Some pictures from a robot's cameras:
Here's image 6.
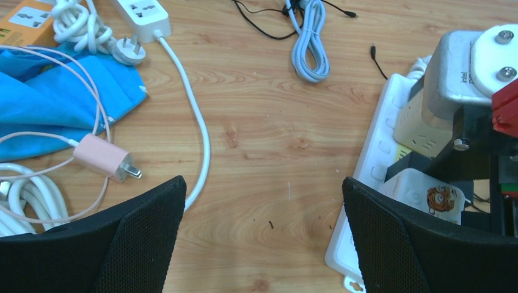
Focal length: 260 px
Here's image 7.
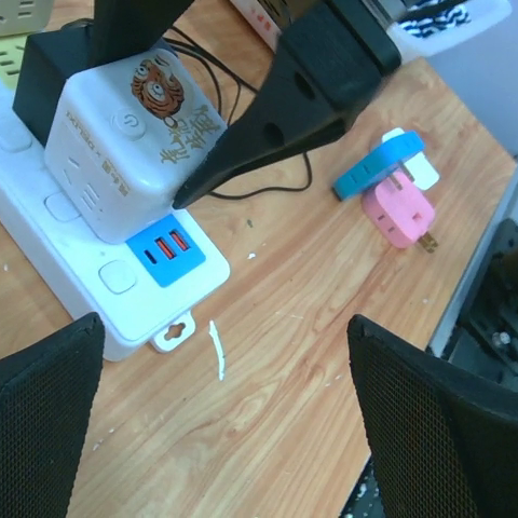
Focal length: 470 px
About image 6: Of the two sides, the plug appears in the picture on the left.
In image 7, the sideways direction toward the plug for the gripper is right.
